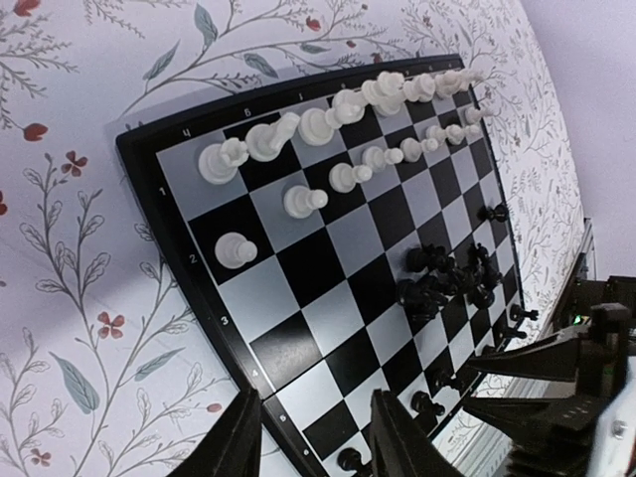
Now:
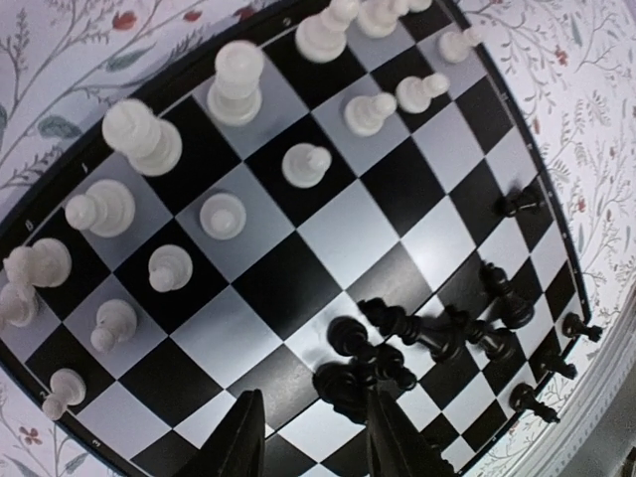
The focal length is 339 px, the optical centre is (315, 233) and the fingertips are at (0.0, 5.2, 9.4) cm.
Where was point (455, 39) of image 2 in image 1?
[473, 112]
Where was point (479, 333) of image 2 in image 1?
[475, 282]
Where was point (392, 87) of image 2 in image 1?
[445, 127]
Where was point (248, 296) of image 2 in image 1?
[374, 214]
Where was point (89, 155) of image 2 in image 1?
[307, 90]
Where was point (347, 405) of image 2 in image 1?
[416, 300]
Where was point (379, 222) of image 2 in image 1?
[434, 196]
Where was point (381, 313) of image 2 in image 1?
[434, 248]
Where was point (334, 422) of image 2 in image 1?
[395, 328]
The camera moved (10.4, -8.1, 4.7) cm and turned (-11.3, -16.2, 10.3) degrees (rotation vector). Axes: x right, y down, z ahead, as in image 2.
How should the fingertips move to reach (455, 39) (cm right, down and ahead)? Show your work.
In image 1: (473, 112)
Lens distortion: too large to triangulate
Depth by eye: about 13.0 cm
Right of the camera: about 6.5 cm
Down from the camera: about -9.0 cm
Offset = (right, down, depth) - fingertips = (6.5, -9.0, 13.0) - (0.0, 5.2, 9.4) = (6.5, -14.2, 3.6) cm
If I closed now, would that point be between the fingertips? no
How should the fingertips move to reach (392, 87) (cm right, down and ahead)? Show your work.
In image 1: (445, 127)
Lens distortion: too large to triangulate
Depth by eye: about 13.1 cm
Right of the camera: about 3.2 cm
Down from the camera: about -6.1 cm
Offset = (right, down, depth) - fingertips = (3.2, -6.1, 13.1) - (0.0, 5.2, 9.4) = (3.2, -11.3, 3.7) cm
If I closed now, would that point be between the fingertips? no
